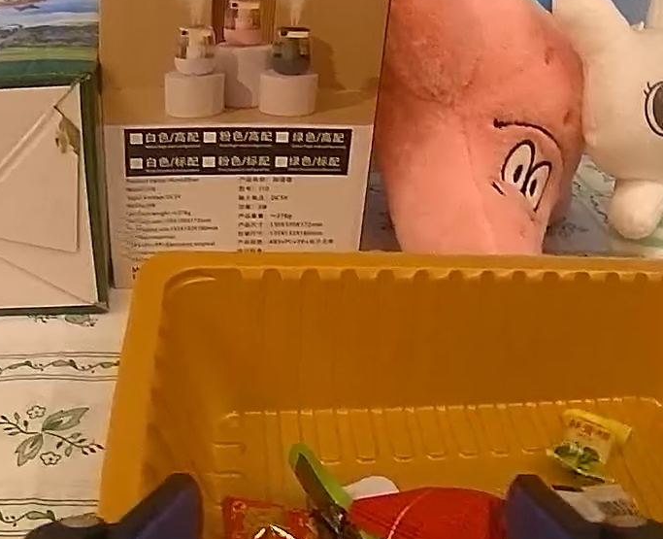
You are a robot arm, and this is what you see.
How far into the scene is the spot at pixel <189, 7>, counting from the camera? 12.0 inches.
is the spot at pixel <330, 323> nearer to camera compared to the spot at pixel <82, 15>
Answer yes or no. Yes.
Is the spot at pixel <426, 309> located more distant from the camera compared to the spot at pixel <471, 113>? Answer yes or no. No.
Give the 3D distance separating the spot at pixel <211, 395> and the spot at pixel <471, 113>. 7.8 inches.
What distance is there between the spot at pixel <426, 309> and the spot at pixel <330, 323>? 1.6 inches.
